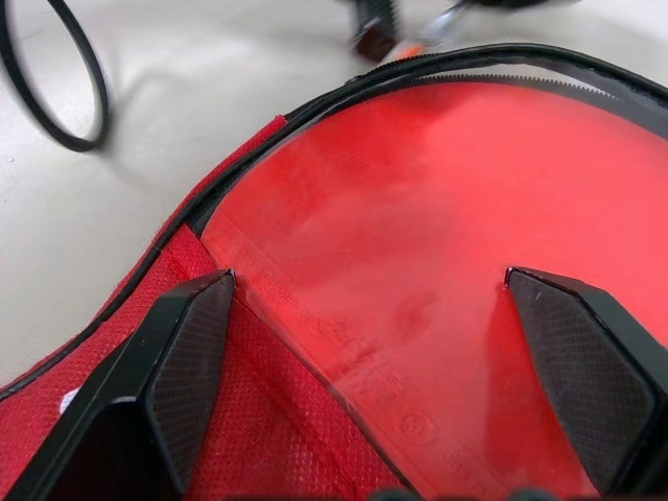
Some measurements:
The table tennis paddle at (x=448, y=260) is at a depth of 10.6 centimetres.
The spot at pixel (x=65, y=423) is at a depth of 5.6 centimetres.
The spot at pixel (x=233, y=236) is at a depth of 11.0 centimetres.
The spot at pixel (x=320, y=204) is at a depth of 11.5 centimetres.
The spot at pixel (x=458, y=126) is at a depth of 12.6 centimetres.
The spot at pixel (x=609, y=371) is at a depth of 6.6 centimetres.
The distance between the lens and the spot at pixel (x=563, y=433) is 8.5 centimetres.
